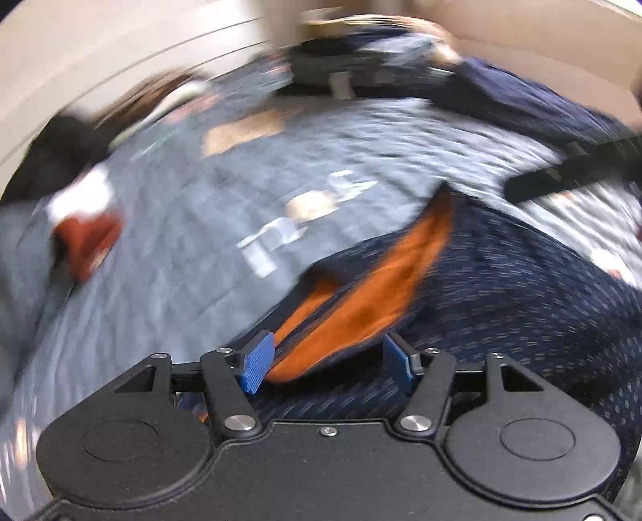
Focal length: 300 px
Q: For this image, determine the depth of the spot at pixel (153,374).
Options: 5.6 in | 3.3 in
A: 3.3 in
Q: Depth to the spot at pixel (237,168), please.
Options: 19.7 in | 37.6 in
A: 19.7 in
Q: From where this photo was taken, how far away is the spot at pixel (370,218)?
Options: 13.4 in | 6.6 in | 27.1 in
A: 13.4 in
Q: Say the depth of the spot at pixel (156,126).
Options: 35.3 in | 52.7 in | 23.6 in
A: 35.3 in
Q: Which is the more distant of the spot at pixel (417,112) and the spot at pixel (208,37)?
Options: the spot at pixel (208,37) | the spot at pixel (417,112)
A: the spot at pixel (208,37)
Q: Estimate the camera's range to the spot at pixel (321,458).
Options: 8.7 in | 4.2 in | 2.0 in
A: 2.0 in
